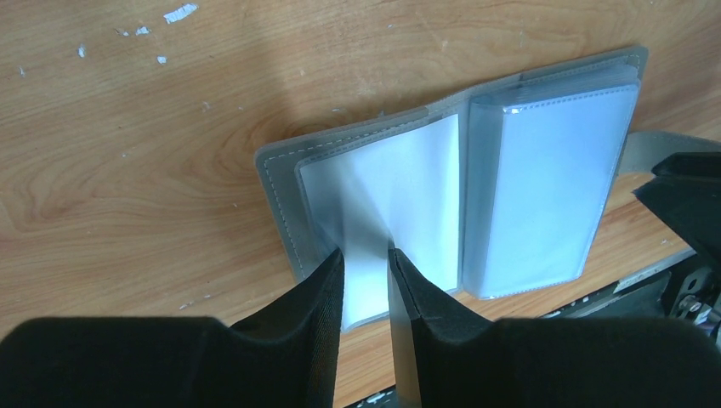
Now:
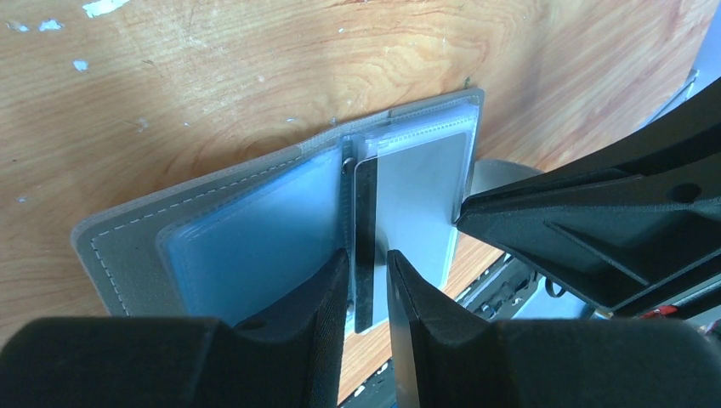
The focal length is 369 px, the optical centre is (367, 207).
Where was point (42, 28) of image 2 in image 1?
[137, 33]
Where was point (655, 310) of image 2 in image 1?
out of view
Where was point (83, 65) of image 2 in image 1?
[164, 60]
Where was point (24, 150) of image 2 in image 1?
[125, 120]
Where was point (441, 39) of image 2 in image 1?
[518, 32]
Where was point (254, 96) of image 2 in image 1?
[300, 87]
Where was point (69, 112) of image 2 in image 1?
[153, 94]
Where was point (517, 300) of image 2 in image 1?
hidden
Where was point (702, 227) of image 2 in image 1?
out of view
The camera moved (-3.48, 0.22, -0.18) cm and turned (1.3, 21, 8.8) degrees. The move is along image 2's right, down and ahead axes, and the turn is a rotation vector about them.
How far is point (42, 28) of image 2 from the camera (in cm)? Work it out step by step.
Match in image 1: (137, 33)
Lens distortion: small
Corrected for the turn = (137, 33) rotated by (-1.3, -21, -8.8) degrees = (-156, 37)
Shift in x = -156 - 42 = -198 px
Pixels from centre = -156 - 367 = -523 px
Depth = (focal length × move right - pixels from centre × move ahead) / shift = (369 × (-3.48) - (-523) × (-0.18)) / (-198) = (-1284.12 - 94.14) / (-198) = -1378.26 / (-198) = 7.0 cm
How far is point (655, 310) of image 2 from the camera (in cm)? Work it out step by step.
Match in image 1: out of view, so can't triangulate
Depth ≈ 15.7 cm
